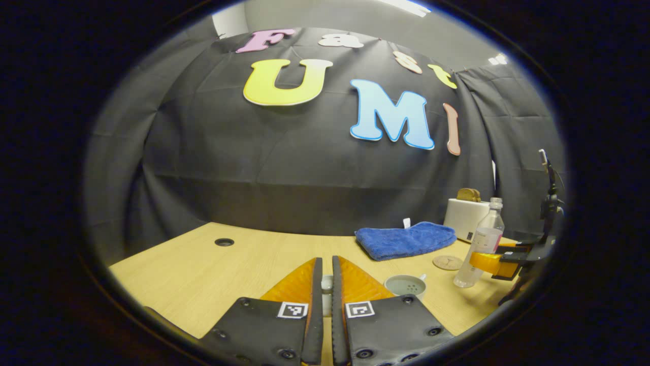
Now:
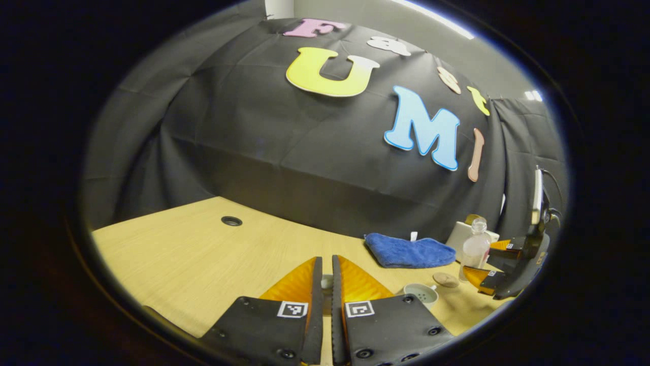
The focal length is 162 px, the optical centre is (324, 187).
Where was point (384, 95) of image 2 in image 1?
[343, 91]
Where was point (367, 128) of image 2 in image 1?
[332, 127]
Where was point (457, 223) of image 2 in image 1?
[449, 201]
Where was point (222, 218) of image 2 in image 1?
[216, 241]
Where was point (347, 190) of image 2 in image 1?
[326, 192]
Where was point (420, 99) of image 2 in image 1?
[380, 87]
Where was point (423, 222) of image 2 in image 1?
[413, 207]
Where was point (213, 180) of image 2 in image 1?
[201, 208]
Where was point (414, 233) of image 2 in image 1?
[407, 219]
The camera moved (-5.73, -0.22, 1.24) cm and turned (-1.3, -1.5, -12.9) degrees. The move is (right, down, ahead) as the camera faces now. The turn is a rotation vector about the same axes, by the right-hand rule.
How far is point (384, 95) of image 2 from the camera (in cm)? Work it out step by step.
In image 1: (343, 91)
Lens distortion: too large to triangulate
Depth ~ 50.2 cm
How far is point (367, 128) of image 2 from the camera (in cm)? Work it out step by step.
In image 1: (332, 127)
Lens distortion: too large to triangulate
Depth ~ 50.8 cm
